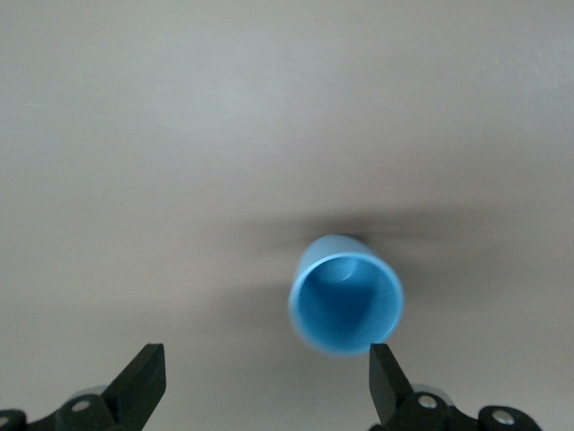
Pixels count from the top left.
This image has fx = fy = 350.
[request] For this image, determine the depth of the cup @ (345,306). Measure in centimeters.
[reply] Approximately 30.6cm.
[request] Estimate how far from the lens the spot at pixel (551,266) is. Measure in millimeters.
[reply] Approximately 337mm.
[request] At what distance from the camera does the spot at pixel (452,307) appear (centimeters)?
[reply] Approximately 34.8cm.
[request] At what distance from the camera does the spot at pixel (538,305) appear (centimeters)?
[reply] Approximately 34.7cm.
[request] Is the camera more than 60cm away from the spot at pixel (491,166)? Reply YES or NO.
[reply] NO.
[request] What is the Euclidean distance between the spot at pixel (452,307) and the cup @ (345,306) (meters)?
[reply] Approximately 0.122m.
